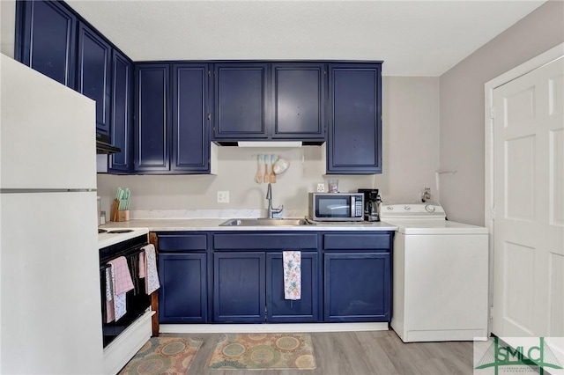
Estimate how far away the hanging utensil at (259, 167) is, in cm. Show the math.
Endpoints: (259, 154), (258, 183)
Actual size: about 31.3 cm
Size in pixels = sqrt((259 - 258)^2 + (183 - 154)^2) = 29 px
Focal length: about 260 px
Depth = focal length * actual size / size in pixels = 260 * 31.3 / 29 = 280.6 cm
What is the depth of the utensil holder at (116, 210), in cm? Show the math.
Endpoints: (115, 198), (115, 222)
Actual size: about 23.0 cm
Size in pixels = 222 - 198 = 24 px
Depth = focal length * actual size / size in pixels = 260 * 23.0 / 24 = 249.2 cm
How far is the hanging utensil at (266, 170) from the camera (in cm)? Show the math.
Endpoints: (267, 154), (266, 183)
Actual size: about 30.7 cm
Size in pixels = sqrt((267 - 266)^2 + (183 - 154)^2) = 29 px
Depth = focal length * actual size / size in pixels = 260 * 30.7 / 29 = 275.2 cm
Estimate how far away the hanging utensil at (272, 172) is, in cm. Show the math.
Endpoints: (273, 154), (273, 183)
Actual size: about 30.2 cm
Size in pixels = 183 - 154 = 29 px
Depth = focal length * actual size / size in pixels = 260 * 30.2 / 29 = 270.8 cm
